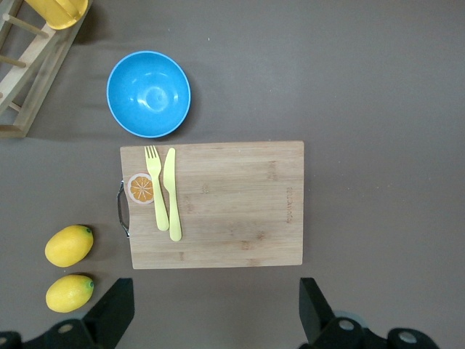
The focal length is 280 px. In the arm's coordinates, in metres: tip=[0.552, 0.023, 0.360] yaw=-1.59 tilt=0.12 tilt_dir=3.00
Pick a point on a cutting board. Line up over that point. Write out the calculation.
Cutting board: pixel (241, 189)
Spot straight below the gripper: (231, 171)
Offset right in the image ~ 0.018 m
Offset up in the image ~ -0.034 m
Image right, in the arm's axes = (cos(yaw), sin(yaw)) = (cos(-1.59), sin(-1.59)) = (-0.019, -1.000)
Image up, in the arm's axes = (-sin(yaw), cos(yaw)) = (1.000, -0.019)
Move = offset right * image right + offset up * image up = 0.018 * (-0.019, -1.000) + (-0.034) * (1.000, -0.019) = (-0.034, -0.017) m
New position = tip + move = (0.552, 0.023) + (-0.034, -0.017) = (0.518, 0.006) m
Distance to move = sqrt((-0.034)**2 + (-0.017)**2) = 0.038 m
Lined up before the move (within 0.02 m)? 0.038 >= 0.02, so no
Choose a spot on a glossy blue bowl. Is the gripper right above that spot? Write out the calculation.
Glossy blue bowl: pixel (147, 86)
Spot straight below the gripper: (231, 171)
Offset right in the image ~ -0.141 m
Offset up in the image ~ 0.150 m
Image right, in the arm's axes = (cos(yaw), sin(yaw)) = (cos(-1.59), sin(-1.59)) = (-0.019, -1.000)
Image up, in the arm's axes = (-sin(yaw), cos(yaw)) = (1.000, -0.019)
Move = offset right * image right + offset up * image up = -0.141 * (-0.019, -1.000) + 0.150 * (1.000, -0.019) = (0.153, 0.138) m
New position = tip + move = (0.552, 0.023) + (0.153, 0.138) = (0.705, 0.161) m
Distance to move = sqrt(0.153**2 + 0.138**2) = 0.206 m
Lined up (within 0.02 m)? 0.206 >= 0.02, so no
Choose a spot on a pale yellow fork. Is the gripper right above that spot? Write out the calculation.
Pale yellow fork: pixel (152, 159)
Spot straight below the gripper: (231, 171)
Offset right in the image ~ -0.140 m
Offset up in the image ~ 0.024 m
Image right, in the arm's axes = (cos(yaw), sin(yaw)) = (cos(-1.59), sin(-1.59)) = (-0.019, -1.000)
Image up, in the arm's axes = (-sin(yaw), cos(yaw)) = (1.000, -0.019)
Move = offset right * image right + offset up * image up = -0.140 * (-0.019, -1.000) + 0.024 * (1.000, -0.019) = (0.027, 0.140) m
New position = tip + move = (0.552, 0.023) + (0.027, 0.140) = (0.579, 0.163) m
Distance to move = sqrt(0.027**2 + 0.140**2) = 0.143 m
Lined up (within 0.02 m)? 0.143 >= 0.02, so no
